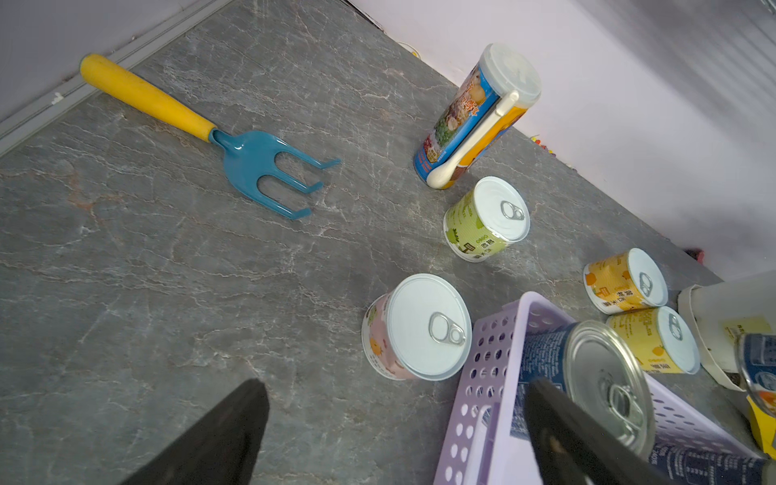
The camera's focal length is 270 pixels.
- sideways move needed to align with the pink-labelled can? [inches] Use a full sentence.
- The side offset from the fingertips to the pink-labelled can works out to 0.8 inches to the right.
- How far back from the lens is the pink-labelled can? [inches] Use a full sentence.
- Relative to the camera, the pink-labelled can sits at a depth of 8.2 inches.
